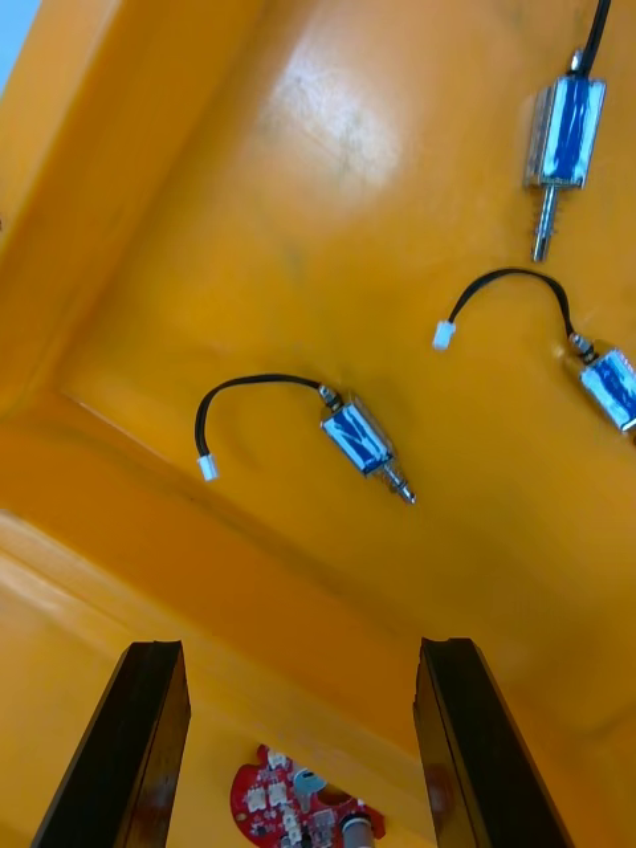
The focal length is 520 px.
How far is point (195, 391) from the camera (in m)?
0.209
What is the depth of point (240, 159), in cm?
18.0
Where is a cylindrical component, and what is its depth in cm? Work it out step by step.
Location: (354, 831)
Endpoints: (342, 831), (372, 831)
Span in the image = 372 − 342 = 30 px
Physical span ≈ 1.6 cm
Distance = focal length × physical span ÷ span in the image = 520 × 1.6 ÷ 30 = 27.7 cm
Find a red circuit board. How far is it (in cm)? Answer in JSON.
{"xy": [265, 804], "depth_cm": 26.0}
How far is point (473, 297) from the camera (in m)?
0.189
